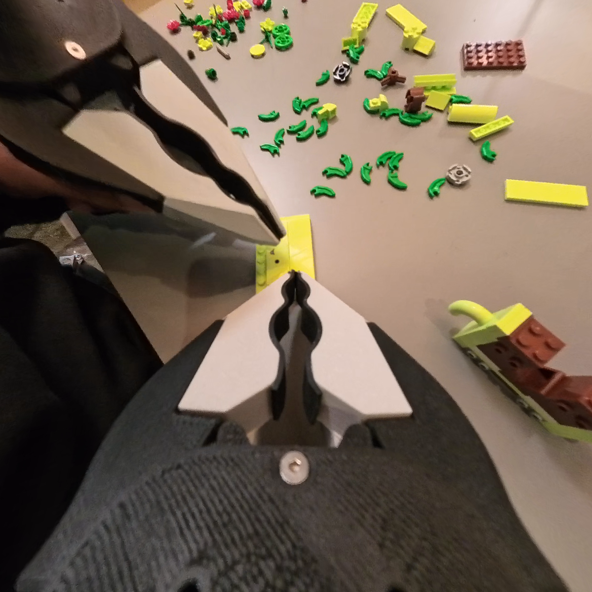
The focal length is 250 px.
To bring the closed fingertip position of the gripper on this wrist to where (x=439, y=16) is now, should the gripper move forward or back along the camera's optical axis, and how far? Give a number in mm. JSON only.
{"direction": "forward", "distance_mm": 96}

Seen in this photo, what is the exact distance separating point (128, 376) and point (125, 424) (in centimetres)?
12.2

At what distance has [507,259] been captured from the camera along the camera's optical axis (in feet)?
0.534

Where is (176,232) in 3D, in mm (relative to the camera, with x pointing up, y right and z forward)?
(50, -94, 197)

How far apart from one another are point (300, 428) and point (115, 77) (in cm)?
20.0

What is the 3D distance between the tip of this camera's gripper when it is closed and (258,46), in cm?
26.8

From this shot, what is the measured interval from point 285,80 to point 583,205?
262mm

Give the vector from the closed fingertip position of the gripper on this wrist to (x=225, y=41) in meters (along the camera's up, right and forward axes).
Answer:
(0.263, -0.077, 0.118)

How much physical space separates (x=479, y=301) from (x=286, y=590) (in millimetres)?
172

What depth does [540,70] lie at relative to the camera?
0.212 meters

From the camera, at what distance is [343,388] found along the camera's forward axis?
0.070 metres

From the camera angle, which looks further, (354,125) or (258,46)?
(258,46)

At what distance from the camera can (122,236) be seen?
0.201 metres

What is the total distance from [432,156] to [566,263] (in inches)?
4.58

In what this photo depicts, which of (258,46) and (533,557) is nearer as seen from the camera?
(533,557)

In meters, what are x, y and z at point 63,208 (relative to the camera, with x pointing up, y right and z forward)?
(0.059, -0.157, 0.168)

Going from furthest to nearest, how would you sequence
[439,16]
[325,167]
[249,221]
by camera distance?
[439,16] > [325,167] > [249,221]

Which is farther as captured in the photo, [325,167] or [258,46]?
[258,46]

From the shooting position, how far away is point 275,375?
7.3 cm

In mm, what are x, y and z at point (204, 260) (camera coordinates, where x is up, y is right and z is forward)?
(27, -68, 186)

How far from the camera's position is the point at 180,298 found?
0.584 feet

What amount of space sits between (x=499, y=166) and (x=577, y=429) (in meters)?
0.176

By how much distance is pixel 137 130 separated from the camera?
0.361 ft

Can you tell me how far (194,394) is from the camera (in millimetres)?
68

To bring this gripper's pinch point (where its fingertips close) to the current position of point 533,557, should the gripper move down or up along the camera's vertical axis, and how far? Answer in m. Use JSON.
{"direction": "down", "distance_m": 0.059}

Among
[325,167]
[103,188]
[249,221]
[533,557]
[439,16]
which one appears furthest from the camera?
[439,16]

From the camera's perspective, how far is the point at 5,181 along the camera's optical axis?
0.128 meters
